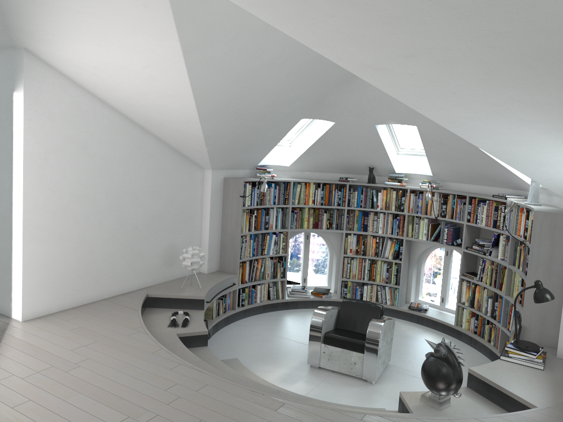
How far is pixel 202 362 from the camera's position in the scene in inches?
177

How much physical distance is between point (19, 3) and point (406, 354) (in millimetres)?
5618

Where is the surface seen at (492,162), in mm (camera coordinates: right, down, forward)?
(2626, -416, 6055)

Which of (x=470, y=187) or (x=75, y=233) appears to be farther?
(x=470, y=187)

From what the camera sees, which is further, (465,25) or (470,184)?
(470,184)

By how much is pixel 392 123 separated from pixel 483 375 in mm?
3479

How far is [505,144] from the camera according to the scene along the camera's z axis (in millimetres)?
3766

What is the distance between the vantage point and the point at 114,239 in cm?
560

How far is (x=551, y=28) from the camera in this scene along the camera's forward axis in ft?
8.12

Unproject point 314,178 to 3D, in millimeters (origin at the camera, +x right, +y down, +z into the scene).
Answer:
(541, -294, 7929)

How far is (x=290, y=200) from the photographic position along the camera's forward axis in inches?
294

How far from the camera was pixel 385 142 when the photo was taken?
7129mm

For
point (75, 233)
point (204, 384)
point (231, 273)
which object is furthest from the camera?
point (231, 273)

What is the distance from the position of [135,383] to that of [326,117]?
13.6 feet

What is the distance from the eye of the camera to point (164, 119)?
17.5ft

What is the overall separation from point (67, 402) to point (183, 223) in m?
3.38

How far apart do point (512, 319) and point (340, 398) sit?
2.33 m

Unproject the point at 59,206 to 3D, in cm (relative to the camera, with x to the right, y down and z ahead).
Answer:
(-226, 10, 496)

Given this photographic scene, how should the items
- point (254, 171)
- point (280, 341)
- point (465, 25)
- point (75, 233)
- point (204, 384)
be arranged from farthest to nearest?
point (254, 171) → point (280, 341) → point (75, 233) → point (204, 384) → point (465, 25)

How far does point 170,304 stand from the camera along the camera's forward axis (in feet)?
19.3

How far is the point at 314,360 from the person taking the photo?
5.65m

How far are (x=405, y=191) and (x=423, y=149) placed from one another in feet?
2.28

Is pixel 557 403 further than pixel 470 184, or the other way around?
pixel 470 184
